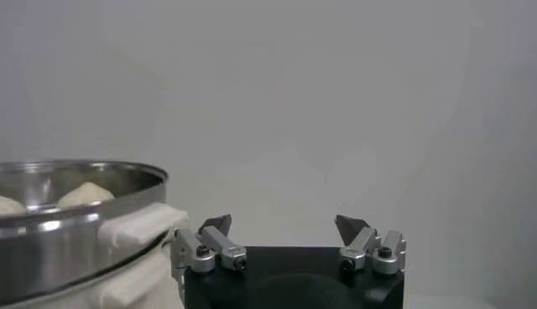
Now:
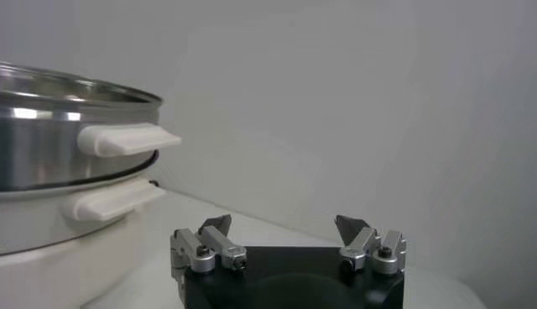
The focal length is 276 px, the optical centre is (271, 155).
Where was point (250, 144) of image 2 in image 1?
[256, 192]
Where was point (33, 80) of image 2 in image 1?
[54, 171]
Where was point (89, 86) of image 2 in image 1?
[101, 167]
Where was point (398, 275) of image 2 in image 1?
on the gripper
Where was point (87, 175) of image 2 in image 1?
[109, 263]
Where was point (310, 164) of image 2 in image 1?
[315, 204]
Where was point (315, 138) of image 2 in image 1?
[316, 178]
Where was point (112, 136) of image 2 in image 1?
[127, 228]
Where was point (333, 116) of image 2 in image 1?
[330, 155]
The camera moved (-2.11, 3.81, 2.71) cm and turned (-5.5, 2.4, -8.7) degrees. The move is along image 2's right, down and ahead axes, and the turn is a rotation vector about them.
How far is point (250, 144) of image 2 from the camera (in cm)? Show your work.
Same point in image 1: (256, 192)
Lens distortion: small
Corrected for the turn = (256, 192) rotated by (5.5, -2.4, 8.7) degrees = (241, 162)
Parallax in y = 162 - 144 = 18 px
Pixels from centre = 162 - 155 = 7 px
Depth = (focal length * move down - pixels from centre * move ahead) / parallax = (276 * 3.81 - 7 * 2.71) / 18 = (1051.56 - 18.97) / 18 = 1032.59 / 18 = 57.4 cm
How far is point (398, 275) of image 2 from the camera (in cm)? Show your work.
Same point in image 1: it moves with the camera, so can't triangulate
Depth by eye ≈ 14.5 cm
